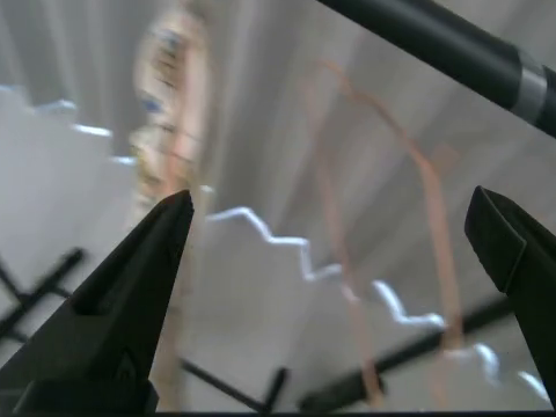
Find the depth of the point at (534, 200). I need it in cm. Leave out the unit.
79.5

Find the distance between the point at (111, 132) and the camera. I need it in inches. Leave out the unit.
52.1

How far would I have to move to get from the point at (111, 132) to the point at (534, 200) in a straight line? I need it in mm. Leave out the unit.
1286

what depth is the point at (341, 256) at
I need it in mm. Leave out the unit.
1283

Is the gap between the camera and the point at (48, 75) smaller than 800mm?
no

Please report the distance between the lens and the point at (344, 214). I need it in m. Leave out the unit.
1.116

